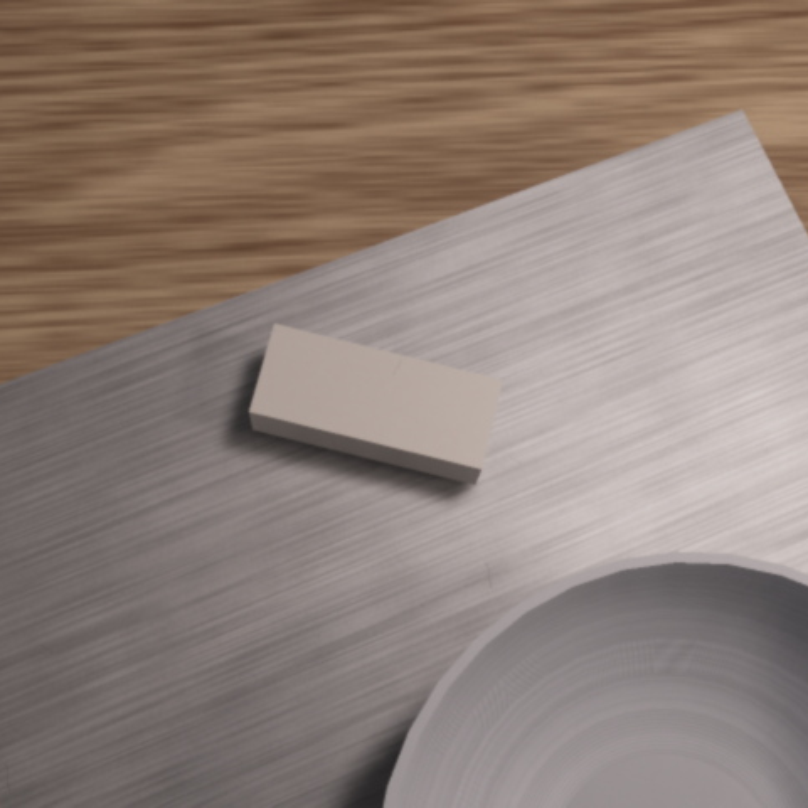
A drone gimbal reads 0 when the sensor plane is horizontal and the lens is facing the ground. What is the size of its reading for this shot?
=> approximately 16 degrees
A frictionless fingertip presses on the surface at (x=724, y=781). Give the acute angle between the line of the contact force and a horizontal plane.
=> approximately 89 degrees
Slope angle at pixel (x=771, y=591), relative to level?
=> approximately 71 degrees
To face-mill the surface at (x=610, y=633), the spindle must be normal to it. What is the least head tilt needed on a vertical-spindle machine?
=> approximately 54 degrees
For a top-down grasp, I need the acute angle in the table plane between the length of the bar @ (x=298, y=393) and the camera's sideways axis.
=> approximately 14 degrees
